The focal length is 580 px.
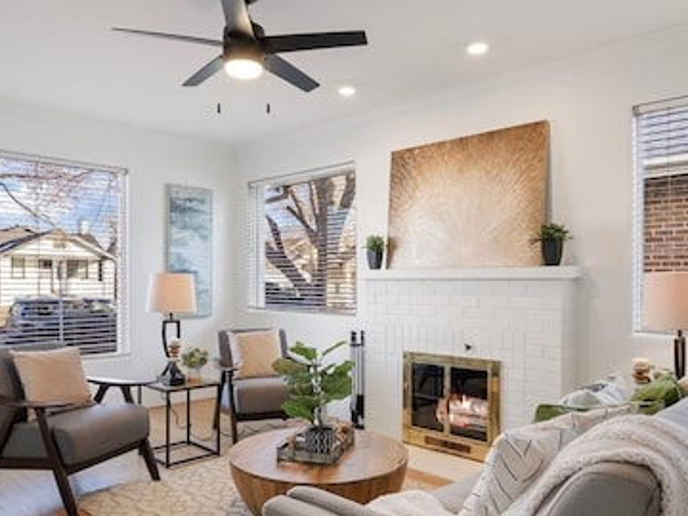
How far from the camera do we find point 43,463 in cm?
301

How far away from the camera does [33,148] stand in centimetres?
479

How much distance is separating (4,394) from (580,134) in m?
3.85

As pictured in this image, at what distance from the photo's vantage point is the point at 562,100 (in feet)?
13.0

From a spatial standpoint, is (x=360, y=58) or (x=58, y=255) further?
(x=58, y=255)

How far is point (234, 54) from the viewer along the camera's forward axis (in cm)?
272

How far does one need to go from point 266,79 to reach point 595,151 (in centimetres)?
222

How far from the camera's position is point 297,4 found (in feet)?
10.2

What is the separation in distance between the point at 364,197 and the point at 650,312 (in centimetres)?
256

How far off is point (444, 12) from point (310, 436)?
2.33 meters

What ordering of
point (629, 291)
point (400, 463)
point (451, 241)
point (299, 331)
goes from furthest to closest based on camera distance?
point (299, 331), point (451, 241), point (629, 291), point (400, 463)

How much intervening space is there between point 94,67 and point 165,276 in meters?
1.51

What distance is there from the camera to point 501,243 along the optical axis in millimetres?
4079

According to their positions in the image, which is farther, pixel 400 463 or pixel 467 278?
pixel 467 278

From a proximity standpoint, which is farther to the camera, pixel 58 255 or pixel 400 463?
pixel 58 255

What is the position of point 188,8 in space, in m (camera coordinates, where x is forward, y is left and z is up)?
(3.11, 0.83, 1.31)

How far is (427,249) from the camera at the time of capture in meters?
4.48

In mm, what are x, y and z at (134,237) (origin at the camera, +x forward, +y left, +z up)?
(5442, 2003, 187)

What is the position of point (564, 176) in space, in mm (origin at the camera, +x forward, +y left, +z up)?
(3935, -1403, 511)

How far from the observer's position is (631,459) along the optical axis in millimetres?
1080

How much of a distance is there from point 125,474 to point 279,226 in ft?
9.74

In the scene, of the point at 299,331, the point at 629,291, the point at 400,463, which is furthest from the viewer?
the point at 299,331

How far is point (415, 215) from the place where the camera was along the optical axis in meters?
4.60
